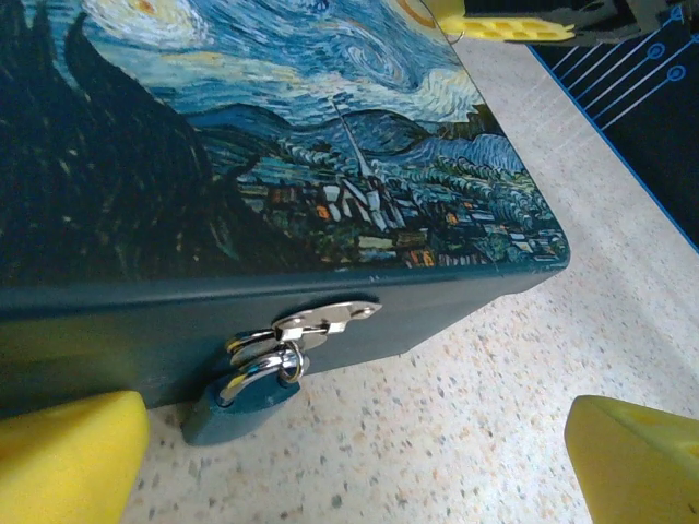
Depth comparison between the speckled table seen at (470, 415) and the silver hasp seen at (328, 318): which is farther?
the speckled table
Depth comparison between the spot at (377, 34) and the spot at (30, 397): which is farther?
the spot at (377, 34)
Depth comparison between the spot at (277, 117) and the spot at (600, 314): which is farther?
the spot at (600, 314)
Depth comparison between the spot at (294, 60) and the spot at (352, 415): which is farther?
the spot at (352, 415)
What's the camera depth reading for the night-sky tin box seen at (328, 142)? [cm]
8.8 cm
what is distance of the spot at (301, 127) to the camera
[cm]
8.5 cm
